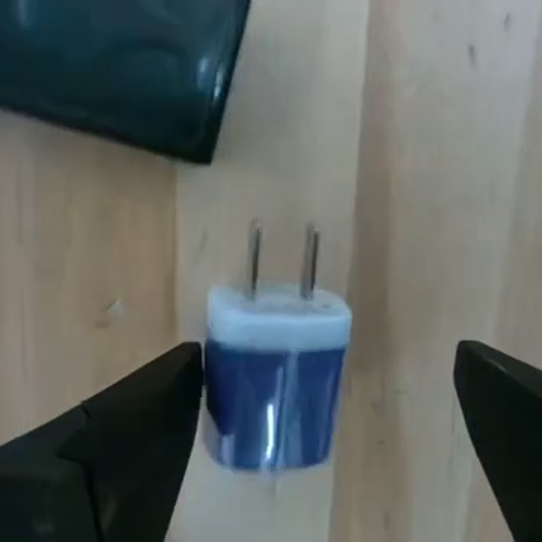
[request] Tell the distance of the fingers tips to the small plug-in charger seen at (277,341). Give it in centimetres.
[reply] 1.8
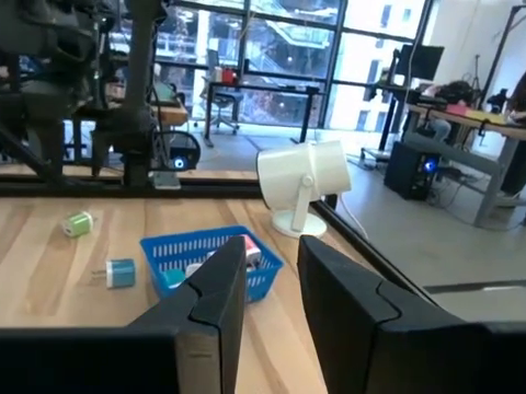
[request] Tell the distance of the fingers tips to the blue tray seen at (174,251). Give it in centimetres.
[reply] 38.2
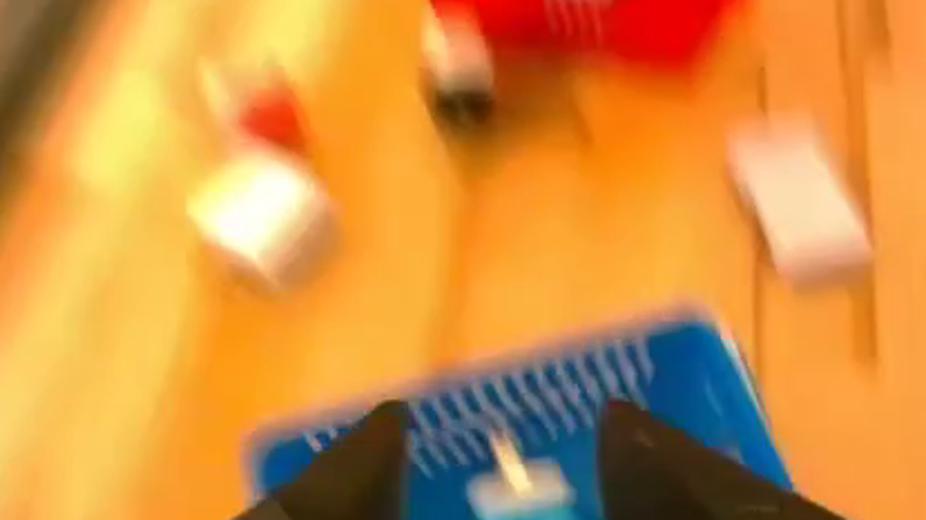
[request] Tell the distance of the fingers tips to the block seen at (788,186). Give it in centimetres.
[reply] 24.1
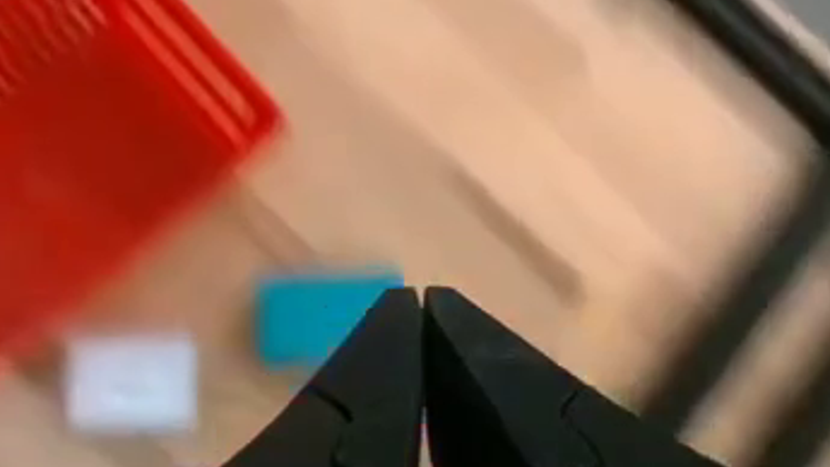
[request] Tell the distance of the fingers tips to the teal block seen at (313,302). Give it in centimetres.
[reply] 22.1
